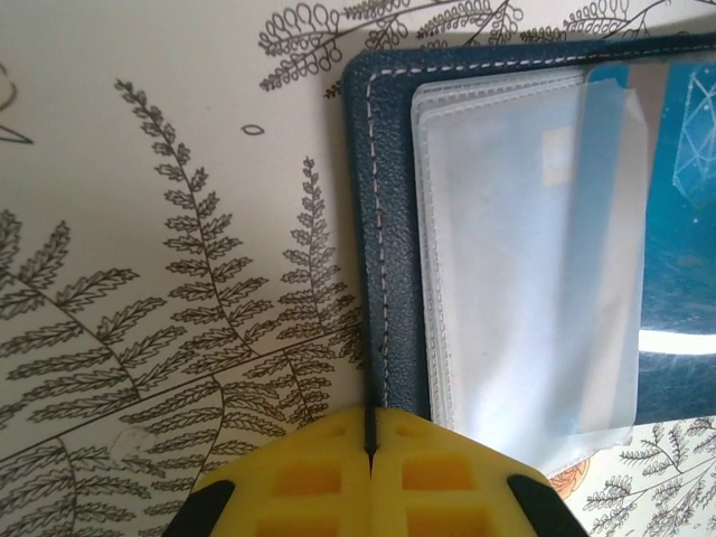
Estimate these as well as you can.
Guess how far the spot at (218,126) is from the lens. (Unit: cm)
The camera is 6.5 cm from the spot at (218,126).
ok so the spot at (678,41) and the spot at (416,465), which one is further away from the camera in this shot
The spot at (678,41) lies farther out.
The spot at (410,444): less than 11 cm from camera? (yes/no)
Yes
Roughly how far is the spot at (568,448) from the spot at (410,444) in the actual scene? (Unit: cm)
Close to 6.3 cm.
